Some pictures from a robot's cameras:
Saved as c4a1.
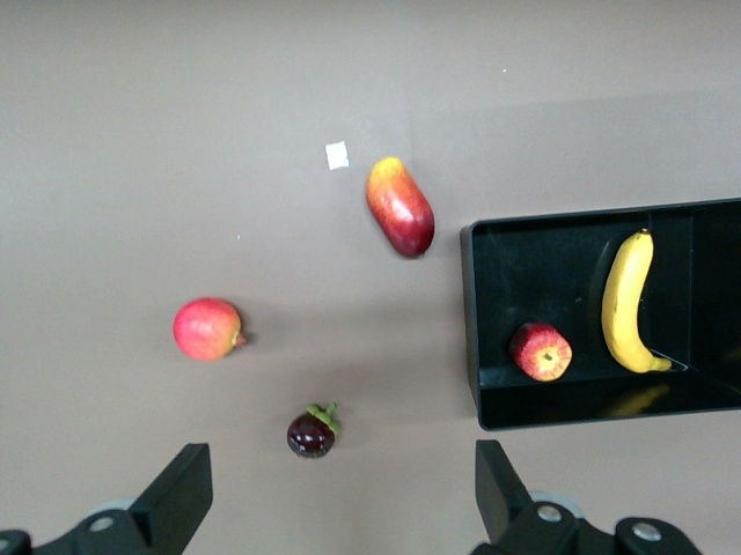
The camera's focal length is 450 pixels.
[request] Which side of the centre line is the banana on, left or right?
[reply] right
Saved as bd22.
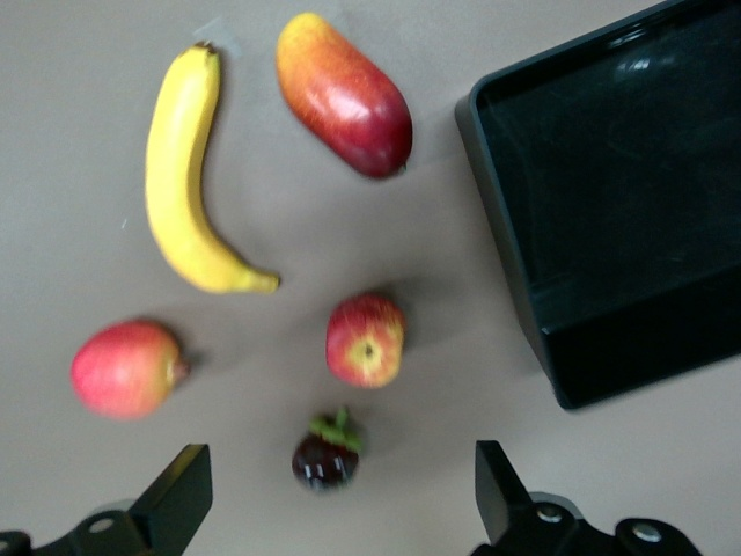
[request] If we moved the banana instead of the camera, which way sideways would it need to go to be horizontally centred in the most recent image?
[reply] right
